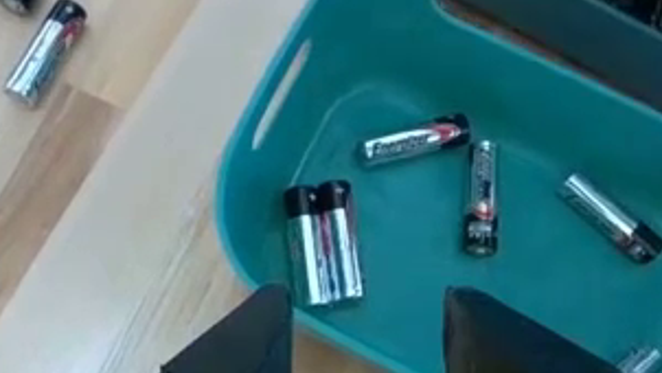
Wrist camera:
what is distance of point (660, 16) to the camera It's 355mm away.
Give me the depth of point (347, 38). Point (347, 38) sits about 282mm away.
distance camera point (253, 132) Point (253, 132) sits about 235mm away.
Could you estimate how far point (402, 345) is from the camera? It's 281mm away.
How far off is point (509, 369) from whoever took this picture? 79mm.
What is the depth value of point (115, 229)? That's 283mm.
